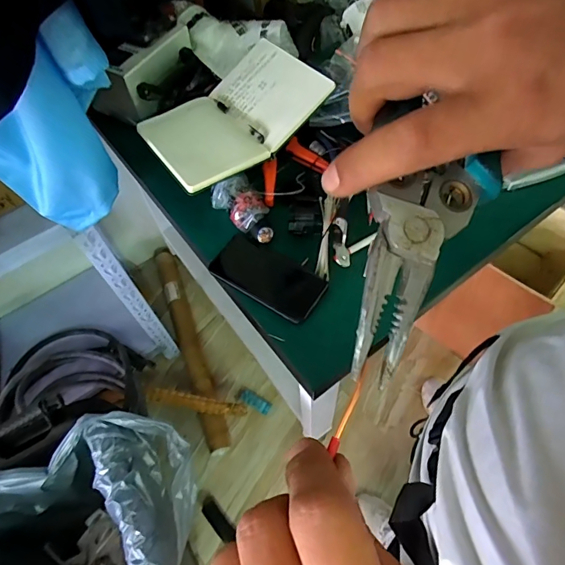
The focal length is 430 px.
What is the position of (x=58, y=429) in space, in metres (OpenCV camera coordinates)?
(-0.425, 0.280, 0.813)

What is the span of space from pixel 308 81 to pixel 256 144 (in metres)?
0.130

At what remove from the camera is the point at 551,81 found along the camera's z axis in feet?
0.495

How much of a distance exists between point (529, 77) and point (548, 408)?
0.213 meters

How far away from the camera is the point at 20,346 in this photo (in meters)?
1.345

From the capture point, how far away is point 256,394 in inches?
52.72

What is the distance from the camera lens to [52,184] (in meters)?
0.653

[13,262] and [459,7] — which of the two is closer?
[459,7]

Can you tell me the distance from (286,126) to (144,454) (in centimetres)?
66.7

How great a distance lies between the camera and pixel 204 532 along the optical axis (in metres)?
1.170

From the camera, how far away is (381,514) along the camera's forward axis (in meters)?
1.134

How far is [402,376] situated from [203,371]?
24.92 inches

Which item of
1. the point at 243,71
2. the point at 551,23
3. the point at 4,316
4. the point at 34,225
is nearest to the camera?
the point at 551,23

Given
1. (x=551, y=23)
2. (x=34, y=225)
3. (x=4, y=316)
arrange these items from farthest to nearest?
(x=4, y=316), (x=34, y=225), (x=551, y=23)

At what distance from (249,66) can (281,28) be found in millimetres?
92

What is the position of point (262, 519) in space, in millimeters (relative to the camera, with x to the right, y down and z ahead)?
(-7, 77, 139)

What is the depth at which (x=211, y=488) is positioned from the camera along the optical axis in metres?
1.208

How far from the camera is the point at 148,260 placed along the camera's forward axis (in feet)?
5.449

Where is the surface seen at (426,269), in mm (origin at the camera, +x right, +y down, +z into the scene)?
(58, -5, 171)

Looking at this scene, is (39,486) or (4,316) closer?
(39,486)

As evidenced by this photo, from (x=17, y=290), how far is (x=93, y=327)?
262 millimetres

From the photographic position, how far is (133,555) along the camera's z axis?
69.2 cm
